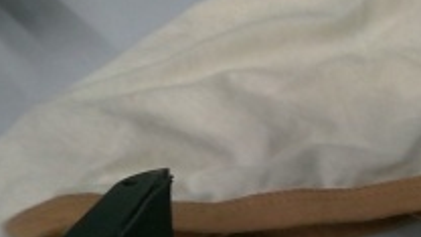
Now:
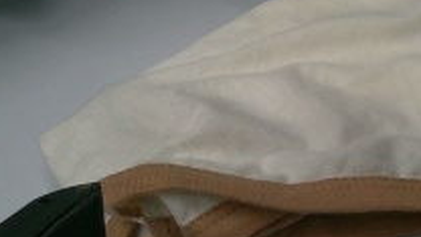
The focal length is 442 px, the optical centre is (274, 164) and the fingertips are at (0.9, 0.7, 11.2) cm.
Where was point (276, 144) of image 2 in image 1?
[202, 161]
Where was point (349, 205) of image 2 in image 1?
[271, 222]
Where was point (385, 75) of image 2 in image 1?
[314, 80]
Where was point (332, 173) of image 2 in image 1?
[257, 188]
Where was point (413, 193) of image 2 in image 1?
[336, 204]
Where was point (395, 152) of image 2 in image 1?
[320, 163]
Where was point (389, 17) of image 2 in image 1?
[318, 17]
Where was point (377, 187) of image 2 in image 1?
[300, 200]
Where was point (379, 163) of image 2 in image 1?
[303, 175]
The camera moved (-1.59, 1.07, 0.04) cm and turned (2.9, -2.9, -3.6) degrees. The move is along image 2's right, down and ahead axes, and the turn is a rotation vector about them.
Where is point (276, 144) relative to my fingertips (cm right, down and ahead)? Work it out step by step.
Match in image 1: (202, 161)
Lens distortion: small
Without the rotation = (202, 161) rotated by (-2.9, 2.9, 3.6) degrees = (224, 180)
Disparity in x = 224 - 276 = -52 px
Pixels from centre = 224 - 274 = -50 px
Depth = (focal length * move right - pixels from centre * move ahead) / disparity = (442 * (-1.59) - (-50) * 0.04) / (-52) = (-702.78 - (-2)) / (-52) = -700.78 / (-52) = 13.5 cm
Right of the camera = (x - centre x) * depth / focal length = (276 - 274) * 13.5 / 442 = 0.1 cm
Down from the camera = (y - centre y) * depth / focal length = (144 - 164) * 13.5 / 442 = -0.6 cm
Offset = (right, down, depth) - fingertips = (0.1, -0.6, 13.5) - (0.9, 0.7, 11.2) = (-0.8, -1.3, 2.3) cm
Would the fingertips close on that exact spot? no
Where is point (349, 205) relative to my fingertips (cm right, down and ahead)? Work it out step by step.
Match in image 1: (271, 222)
Lens distortion: small
Without the rotation = (271, 222) rotated by (-2.9, 2.9, 3.6) degrees = (289, 245)
Disparity in x = 289 - 349 = -60 px
Pixels from centre = 289 - 274 = 15 px
Depth = (focal length * move right - pixels from centre * move ahead) / disparity = (442 * (-1.59) - 15 * 0.04) / (-60) = (-702.78 - 0.6) / (-60) = -703.38 / (-60) = 11.7 cm
Right of the camera = (x - centre x) * depth / focal length = (349 - 274) * 11.7 / 442 = 2.0 cm
Down from the camera = (y - centre y) * depth / focal length = (205 - 164) * 11.7 / 442 = 1.1 cm
Offset = (right, down, depth) - fingertips = (2.0, 1.1, 11.7) - (0.9, 0.7, 11.2) = (1.1, 0.4, 0.5) cm
Would the fingertips close on that exact spot? yes
